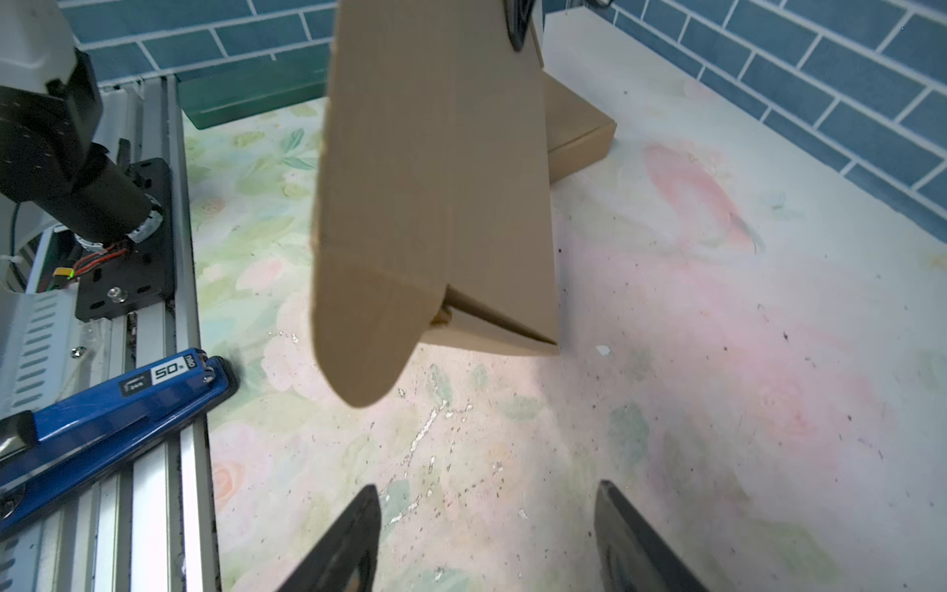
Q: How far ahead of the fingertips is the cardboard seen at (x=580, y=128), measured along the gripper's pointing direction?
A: 0.361 meters
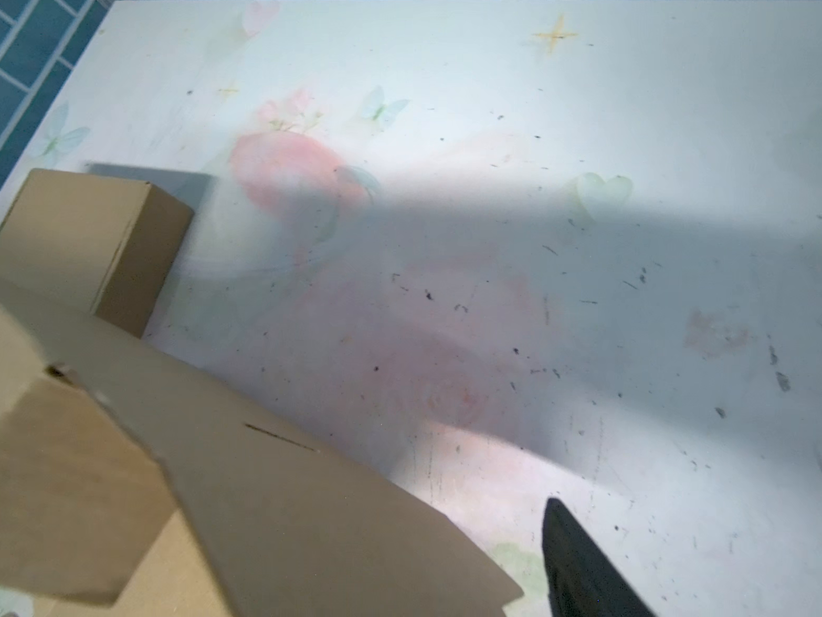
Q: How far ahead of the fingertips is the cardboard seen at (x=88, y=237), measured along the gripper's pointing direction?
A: 0.252 meters
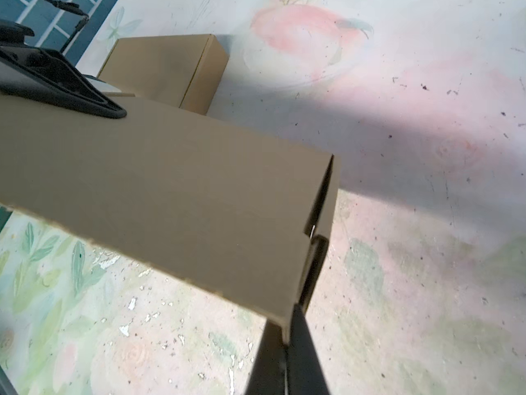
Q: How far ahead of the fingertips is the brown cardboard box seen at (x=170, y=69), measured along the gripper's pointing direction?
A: 0.325 meters
